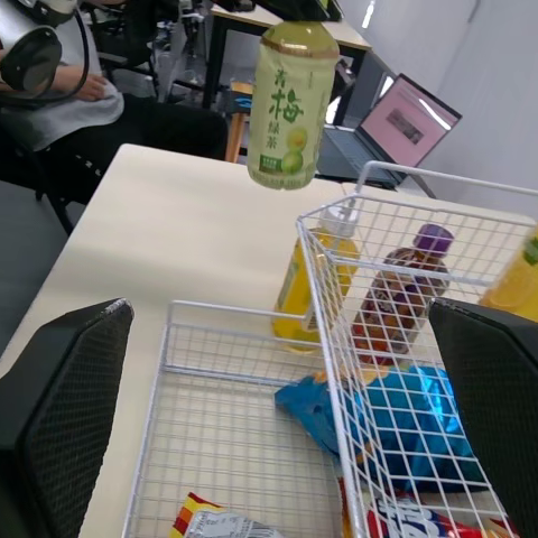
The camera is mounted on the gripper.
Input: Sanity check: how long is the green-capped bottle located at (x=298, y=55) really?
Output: about 12.9 centimetres
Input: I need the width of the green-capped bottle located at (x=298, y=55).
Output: about 5.9 centimetres
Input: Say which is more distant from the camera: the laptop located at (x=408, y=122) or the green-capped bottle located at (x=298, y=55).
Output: the laptop
